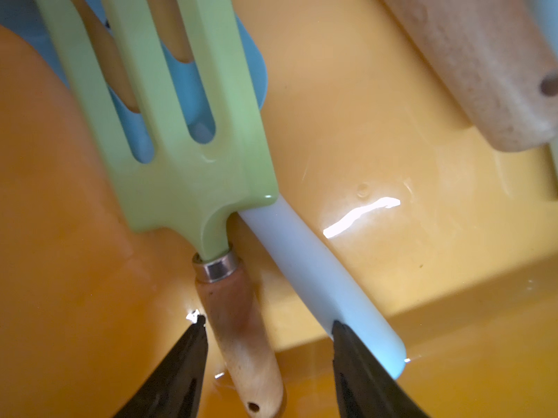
Q: Can you tell how far point (191, 83) is from the camera? (Unit: millimetres)
A: 79
Q: The green hand rake at (185, 173) is how far from the camera? (Unit: millimetres)
A: 81
Q: How far is point (349, 248) from where the picture was taken? (Unit: millimetres)
A: 115
Q: What's the depth of point (327, 140) in this frame? (Unit: millimetres)
A: 101
Q: Is it point (219, 136) or point (167, 232) that's closer to the camera?
A: point (219, 136)
Q: If I'm looking through this camera, how far away is point (510, 76)? (Unit: millimetres)
A: 75
